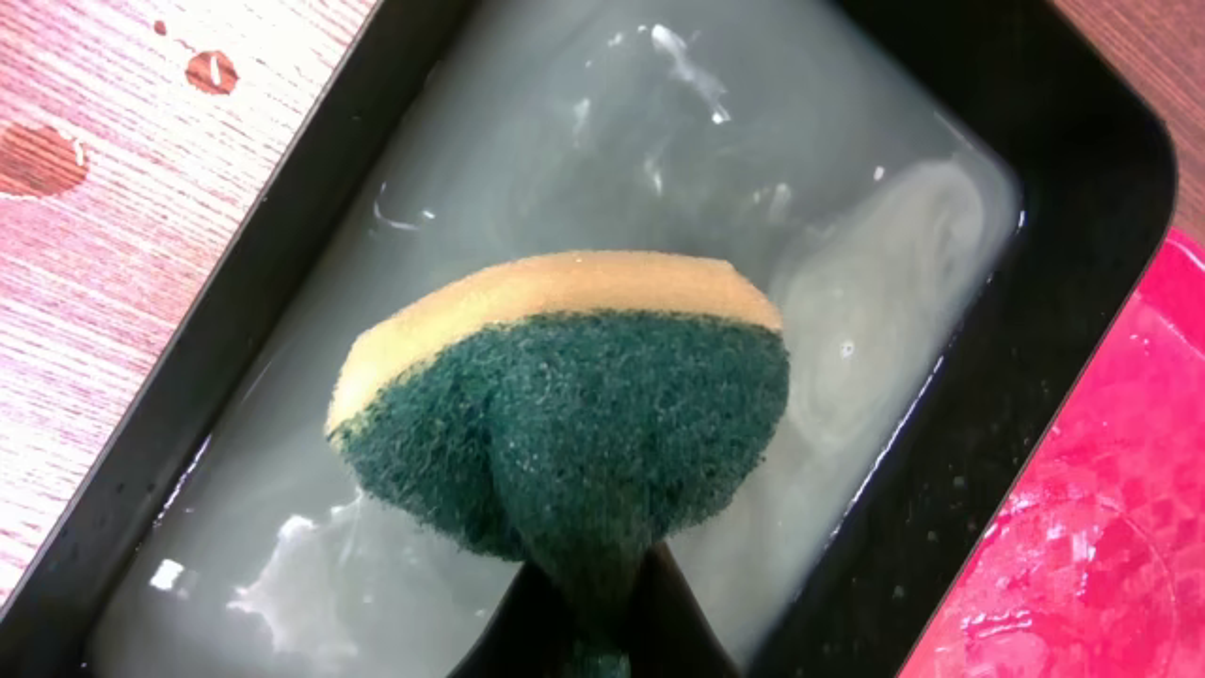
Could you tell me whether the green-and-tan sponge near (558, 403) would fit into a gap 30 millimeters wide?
no

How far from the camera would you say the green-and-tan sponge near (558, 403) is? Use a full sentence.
The depth of the green-and-tan sponge near (558, 403) is 2.8 inches.

